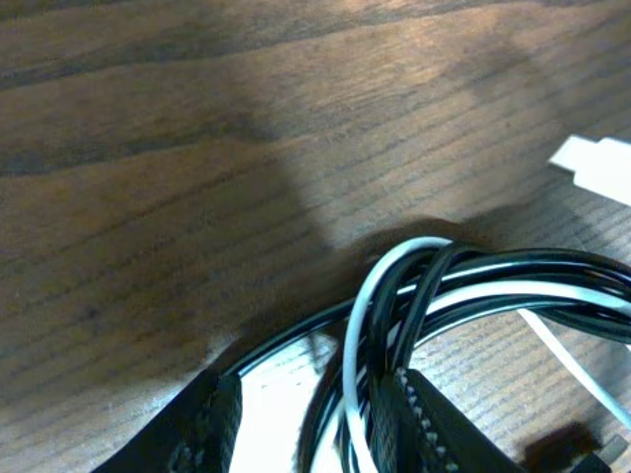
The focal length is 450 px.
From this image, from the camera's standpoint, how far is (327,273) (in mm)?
111

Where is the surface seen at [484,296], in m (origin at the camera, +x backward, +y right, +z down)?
(-0.113, 0.043, 0.015)

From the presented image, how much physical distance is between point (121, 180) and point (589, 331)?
4.72 inches

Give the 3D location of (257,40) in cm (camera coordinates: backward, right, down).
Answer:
(-9.8, -1.3, -4.3)

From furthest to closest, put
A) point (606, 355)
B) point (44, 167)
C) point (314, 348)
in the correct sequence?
point (606, 355) > point (314, 348) > point (44, 167)

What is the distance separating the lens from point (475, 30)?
11.3 centimetres

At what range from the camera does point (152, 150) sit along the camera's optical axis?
96 mm

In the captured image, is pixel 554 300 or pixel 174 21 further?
pixel 554 300

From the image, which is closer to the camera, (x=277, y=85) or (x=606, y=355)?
(x=277, y=85)

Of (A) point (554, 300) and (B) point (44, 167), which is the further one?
(A) point (554, 300)

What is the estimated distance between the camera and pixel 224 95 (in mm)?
98

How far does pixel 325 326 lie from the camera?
11.3cm

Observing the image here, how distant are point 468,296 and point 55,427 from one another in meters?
0.101

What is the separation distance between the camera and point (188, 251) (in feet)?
0.332

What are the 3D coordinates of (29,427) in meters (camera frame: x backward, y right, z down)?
(-0.097, -0.063, 0.042)

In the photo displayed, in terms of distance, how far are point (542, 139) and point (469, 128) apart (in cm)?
2.4

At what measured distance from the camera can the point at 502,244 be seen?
0.411 ft

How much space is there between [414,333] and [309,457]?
1.71 inches

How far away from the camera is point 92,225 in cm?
9.5

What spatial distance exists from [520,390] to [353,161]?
88mm

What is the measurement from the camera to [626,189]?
119mm

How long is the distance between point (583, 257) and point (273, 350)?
8.3cm

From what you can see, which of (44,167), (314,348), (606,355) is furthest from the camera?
(606,355)
